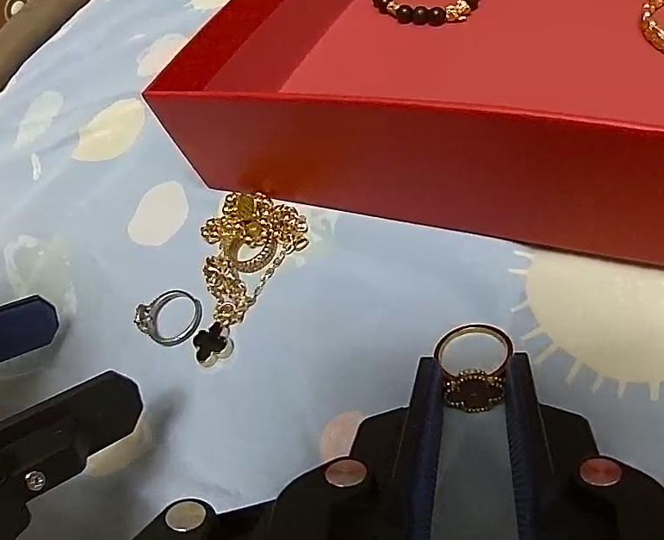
| distance to the surface at column 94, row 204 minus distance to the surface at column 550, row 35 | 1.6 in. |
| more distant: the surface at column 189, row 428 or the surface at column 368, row 506 | The surface at column 189, row 428. |
| distance camera to the surface at column 473, row 181 | 4.9 in. |
| depth of the surface at column 88, row 52 | 13.3 in. |
